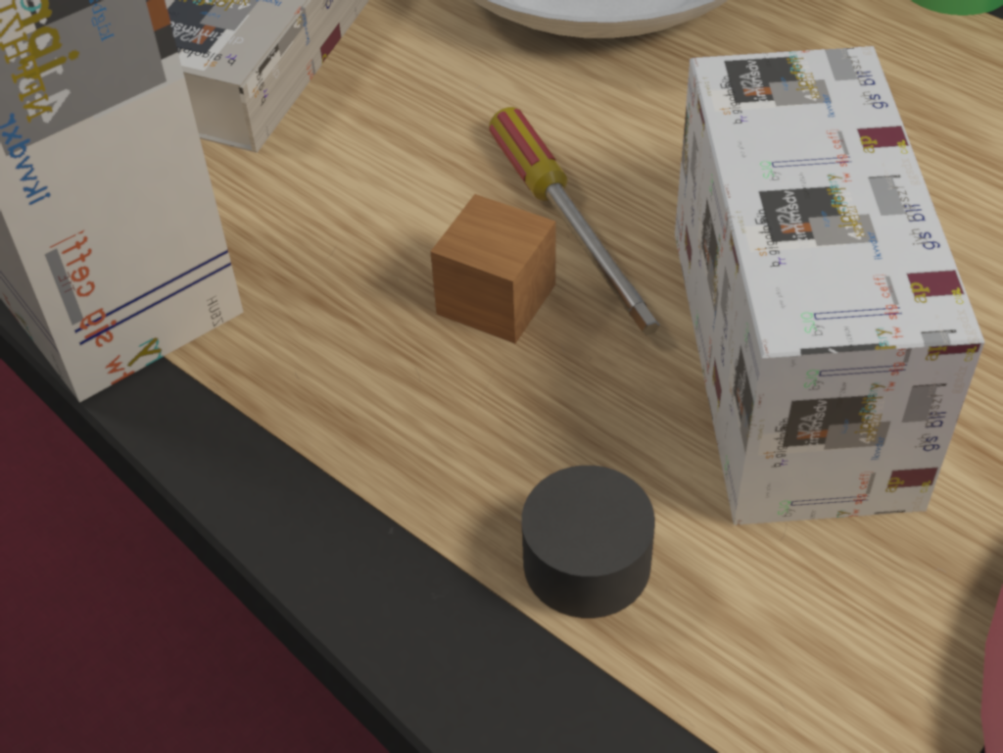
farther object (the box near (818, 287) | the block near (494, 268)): the block
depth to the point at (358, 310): 507 mm
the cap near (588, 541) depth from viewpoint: 414 mm
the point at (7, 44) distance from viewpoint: 384 mm
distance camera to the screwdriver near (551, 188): 529 mm
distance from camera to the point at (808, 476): 426 mm
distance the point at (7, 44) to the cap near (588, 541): 211 mm
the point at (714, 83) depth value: 455 mm
